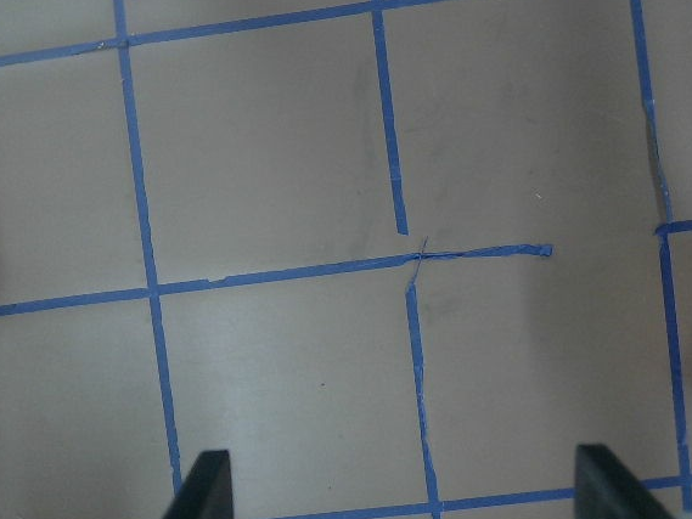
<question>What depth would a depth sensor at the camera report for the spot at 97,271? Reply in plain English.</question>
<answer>It's 21.7 inches away.</answer>
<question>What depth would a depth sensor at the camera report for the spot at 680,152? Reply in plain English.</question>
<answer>It's 20.3 inches away.</answer>
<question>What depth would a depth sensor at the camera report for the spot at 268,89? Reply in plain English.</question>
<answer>It's 21.2 inches away.</answer>
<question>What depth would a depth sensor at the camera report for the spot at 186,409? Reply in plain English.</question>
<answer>It's 21.6 inches away.</answer>
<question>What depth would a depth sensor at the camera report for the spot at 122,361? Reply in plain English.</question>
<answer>It's 21.7 inches away.</answer>
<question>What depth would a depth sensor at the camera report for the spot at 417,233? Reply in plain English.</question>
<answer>It's 20.9 inches away.</answer>
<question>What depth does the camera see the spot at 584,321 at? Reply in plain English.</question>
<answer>Depth: 20.6 inches.</answer>
